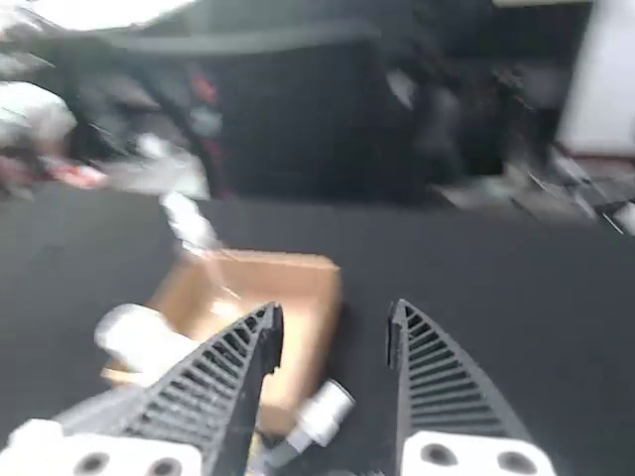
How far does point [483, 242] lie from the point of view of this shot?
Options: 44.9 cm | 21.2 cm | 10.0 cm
44.9 cm
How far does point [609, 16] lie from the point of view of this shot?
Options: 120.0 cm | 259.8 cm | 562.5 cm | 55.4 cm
120.0 cm
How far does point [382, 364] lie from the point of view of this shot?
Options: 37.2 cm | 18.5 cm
37.2 cm
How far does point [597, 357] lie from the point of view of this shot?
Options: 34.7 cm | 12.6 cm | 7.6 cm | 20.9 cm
34.7 cm
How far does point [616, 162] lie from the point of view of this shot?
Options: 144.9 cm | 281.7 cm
144.9 cm
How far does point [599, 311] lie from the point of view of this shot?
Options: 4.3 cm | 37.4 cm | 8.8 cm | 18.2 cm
37.4 cm
